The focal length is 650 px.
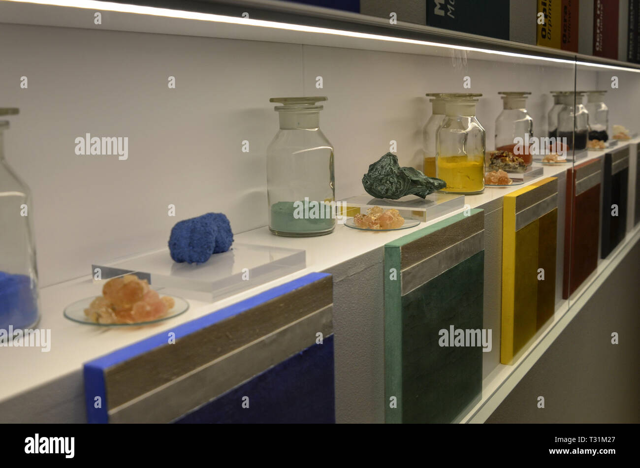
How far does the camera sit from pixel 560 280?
226cm

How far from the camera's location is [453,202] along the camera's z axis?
143 centimetres

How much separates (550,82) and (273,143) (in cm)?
176

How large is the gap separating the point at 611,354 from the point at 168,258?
267 centimetres

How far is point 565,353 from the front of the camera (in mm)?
2195

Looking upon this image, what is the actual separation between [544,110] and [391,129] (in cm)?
116

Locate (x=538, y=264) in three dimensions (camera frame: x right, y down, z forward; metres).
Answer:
(0.64, 0.09, 1.92)

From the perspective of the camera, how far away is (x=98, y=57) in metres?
0.92

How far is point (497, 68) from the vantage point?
2.25 m

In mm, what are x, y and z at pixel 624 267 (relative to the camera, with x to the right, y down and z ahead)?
(1447, 162, 3111)

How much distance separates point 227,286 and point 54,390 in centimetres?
28

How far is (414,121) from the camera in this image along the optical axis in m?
1.83

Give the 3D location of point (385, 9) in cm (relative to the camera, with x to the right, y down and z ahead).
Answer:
(11, -37, 107)

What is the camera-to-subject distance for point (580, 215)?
2.44 meters

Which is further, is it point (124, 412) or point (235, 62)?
point (235, 62)

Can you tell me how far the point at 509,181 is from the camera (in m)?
1.86

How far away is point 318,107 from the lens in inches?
46.4

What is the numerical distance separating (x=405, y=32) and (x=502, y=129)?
45.9 inches

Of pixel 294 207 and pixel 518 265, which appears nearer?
pixel 294 207

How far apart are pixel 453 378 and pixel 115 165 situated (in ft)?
2.61
